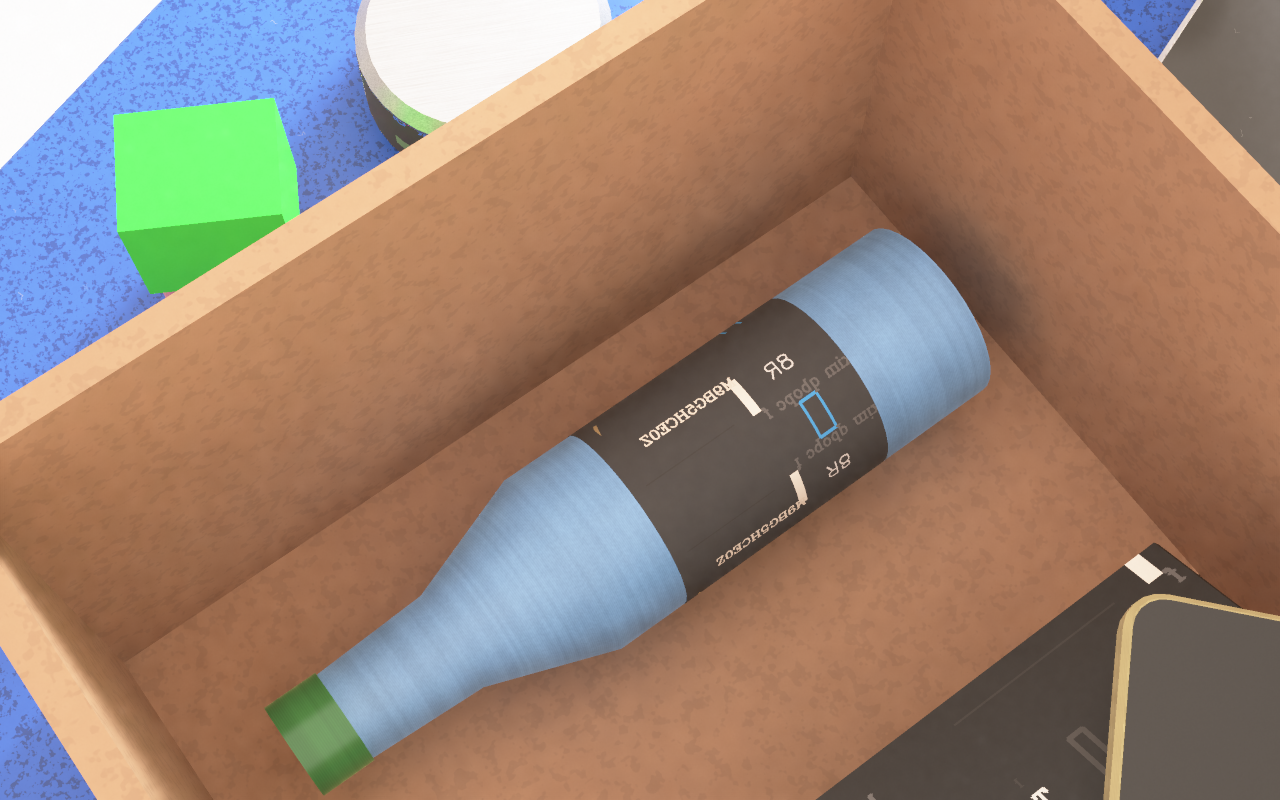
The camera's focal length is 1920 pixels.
Q1. Kindly provide the distance between the bottle at column 659, row 497 and the block at column 200, row 186. Round it.
A1. ~16 centimeters.

Q2. i need the depth for the block at column 200, row 186
Round it.
A2. ~55 centimeters.

Q3. Tell me the distance from the viewpoint to the spot at pixel column 1149, row 678. Round it.
A3. ~46 centimeters.

Q4. Please report the distance between the lens and the bottle at column 659, row 497. Round it.
A4. ~54 centimeters.

Q5. i need the depth for the spot at pixel column 791, row 108
Round it.
A5. ~57 centimeters.

Q6. From the camera, how far is the spot at pixel column 239, row 763? Round it.
A6. ~57 centimeters.

